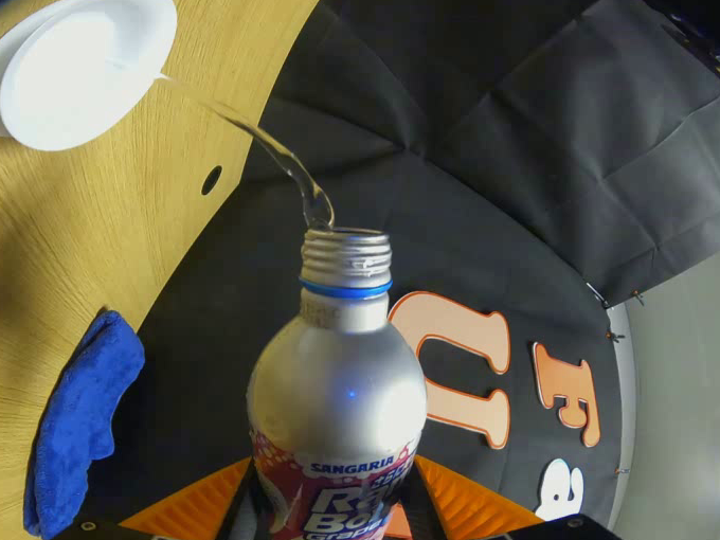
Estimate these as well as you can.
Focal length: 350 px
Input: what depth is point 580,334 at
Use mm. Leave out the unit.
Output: 853
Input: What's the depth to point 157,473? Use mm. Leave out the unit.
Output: 282
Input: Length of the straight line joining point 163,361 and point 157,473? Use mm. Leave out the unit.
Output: 169
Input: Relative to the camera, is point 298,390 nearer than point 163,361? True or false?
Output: True.
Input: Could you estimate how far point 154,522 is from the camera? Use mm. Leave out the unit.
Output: 61
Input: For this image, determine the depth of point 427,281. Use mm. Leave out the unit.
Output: 639
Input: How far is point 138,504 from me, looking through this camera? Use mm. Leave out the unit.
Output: 245
